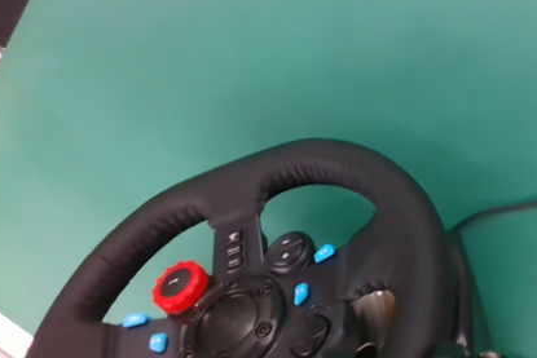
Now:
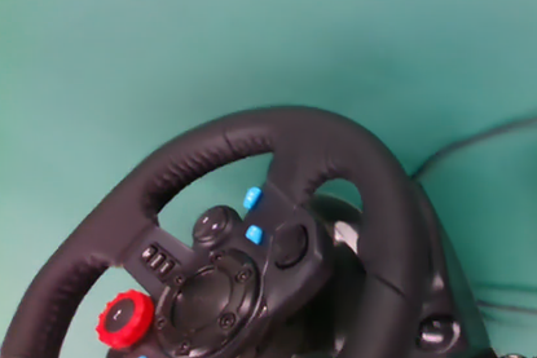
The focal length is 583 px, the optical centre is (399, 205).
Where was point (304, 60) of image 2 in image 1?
[360, 103]
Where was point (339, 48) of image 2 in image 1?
[395, 98]
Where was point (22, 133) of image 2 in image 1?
[86, 130]
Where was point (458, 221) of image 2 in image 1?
[485, 286]
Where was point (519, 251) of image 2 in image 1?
out of view
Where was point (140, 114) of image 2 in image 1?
[197, 130]
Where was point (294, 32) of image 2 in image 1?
[354, 76]
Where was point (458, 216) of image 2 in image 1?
[485, 281]
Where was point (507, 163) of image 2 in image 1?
out of view
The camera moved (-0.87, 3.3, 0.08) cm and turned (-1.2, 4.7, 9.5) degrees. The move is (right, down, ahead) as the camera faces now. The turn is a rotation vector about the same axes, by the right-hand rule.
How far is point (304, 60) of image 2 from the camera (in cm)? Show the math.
Same point in image 1: (360, 103)
Lens distortion: small
With the camera's turn undone = (360, 103) rotated by (1.2, -4.7, -9.5) degrees = (294, 101)
Parallax in y = 101 - 60 = 41 px
Pixels from centre = 101 - 205 = -104 px
Depth = (focal length * move down - pixels from centre * move ahead) / parallax = (583 * 3.3 - (-104) * 0.08) / 41 = (1923.9 - (-8.32)) / 41 = 1932.22 / 41 = 47.1 cm
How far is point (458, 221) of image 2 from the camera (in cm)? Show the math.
Same point in image 1: (485, 286)
Lens distortion: small
With the camera's turn undone = (485, 286) rotated by (1.2, -4.7, -9.5) degrees = (448, 262)
Parallax in y = 262 - 221 = 41 px
Pixels from centre = 262 - 205 = 57 px
Depth = (focal length * move down - pixels from centre * move ahead) / parallax = (583 * 3.3 - 57 * 0.08) / 41 = (1923.9 - 4.56) / 41 = 1919.34 / 41 = 46.8 cm
